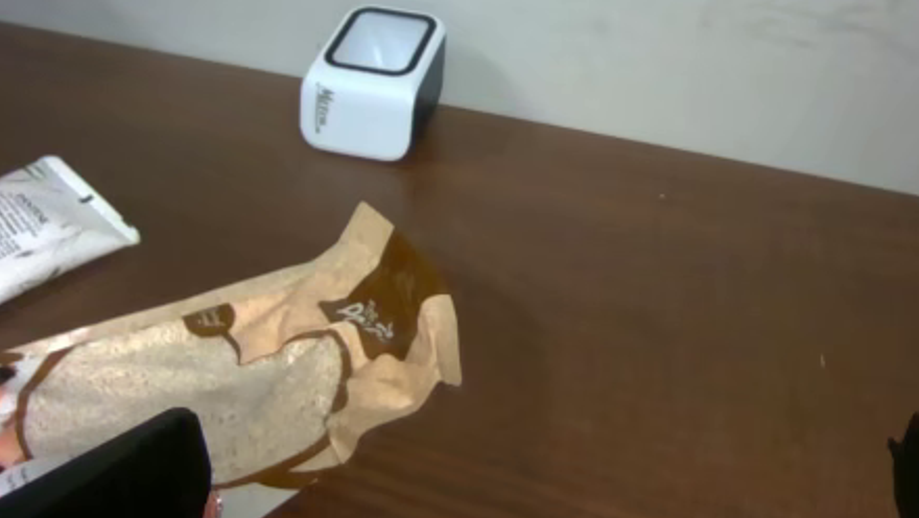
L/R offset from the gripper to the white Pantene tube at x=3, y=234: 283 mm left
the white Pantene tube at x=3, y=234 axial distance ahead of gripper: 237 mm
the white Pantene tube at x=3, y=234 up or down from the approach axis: down
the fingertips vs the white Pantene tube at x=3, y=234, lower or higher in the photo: lower
